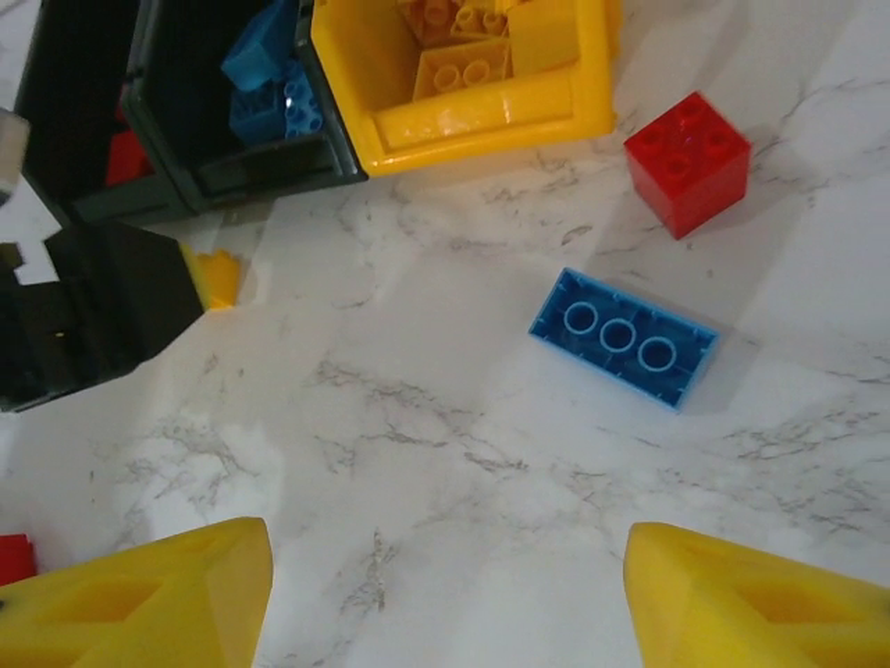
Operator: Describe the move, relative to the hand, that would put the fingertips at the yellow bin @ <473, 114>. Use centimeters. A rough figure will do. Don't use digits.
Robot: One centimetre to the right / six centimetres up / nineteen centimetres forward
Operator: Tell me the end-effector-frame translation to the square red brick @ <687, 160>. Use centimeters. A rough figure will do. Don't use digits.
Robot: Eight centimetres to the right / five centimetres up / thirteen centimetres forward
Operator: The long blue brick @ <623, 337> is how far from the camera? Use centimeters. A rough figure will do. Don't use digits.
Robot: Twenty-one centimetres
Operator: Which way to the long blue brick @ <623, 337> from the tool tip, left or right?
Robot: Right
